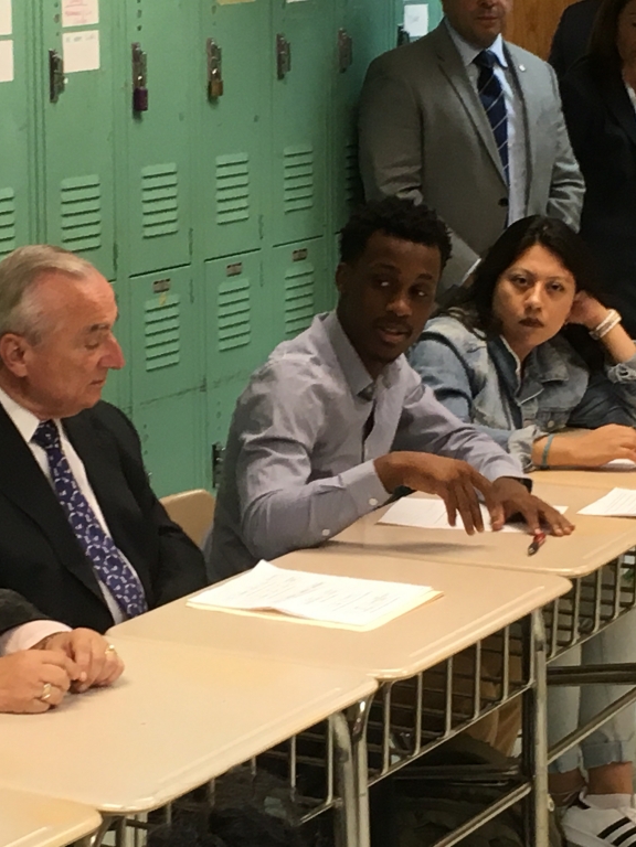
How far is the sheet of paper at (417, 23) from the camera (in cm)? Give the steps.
Edges: (410, 2), (410, 39)
True span ≈ 13.1 cm
Span in the image = 39 − 2 = 37 px
Focal length ≈ 1740 px
Distance from the camera = focal length × true span ÷ span in the image = 1740 × 13.1 ÷ 37 = 616.1 cm
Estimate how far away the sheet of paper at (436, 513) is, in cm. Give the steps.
Edges: (383, 514), (527, 528)
True span ≈ 26.8 cm
Span in the image = √((527 − 383)² + (528 − 514)²) = 145 px
Distance from the camera = focal length × true span ÷ span in the image = 1740 × 26.8 ÷ 145 = 321.6 cm
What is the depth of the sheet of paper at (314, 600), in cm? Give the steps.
Edges: (187, 603), (440, 594)
True span ≈ 38.8 cm
Span in the image = √((440 − 187)² + (603 − 594)²) = 253 px
Distance from the camera = focal length × true span ÷ span in the image = 1740 × 38.8 ÷ 253 = 266.8 cm
